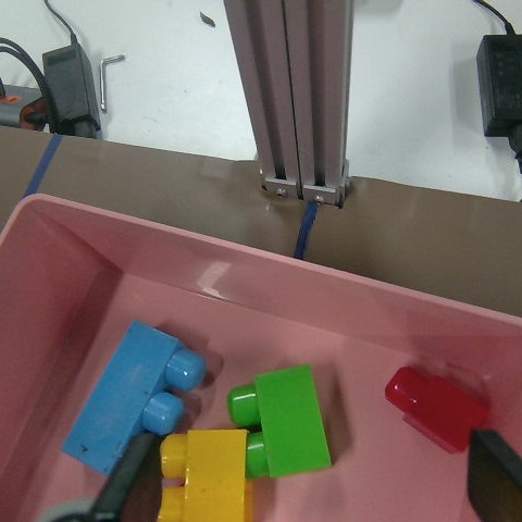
How far in the gripper's pointing direction does the box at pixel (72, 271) lie beyond the fingertips?
8.8 inches.

What horizontal-and-vertical displacement aligns the gripper with the yellow block?
Left 1.9 inches, then down 3.9 inches.

How far across, left or right, is the box from the jaws?
Left 6.5 inches.

If we only count the gripper's forward direction, how far is the yellow block from the fingertips?
5.3 inches.

End effector frame, image vertical: up or down toward the box?
Up.

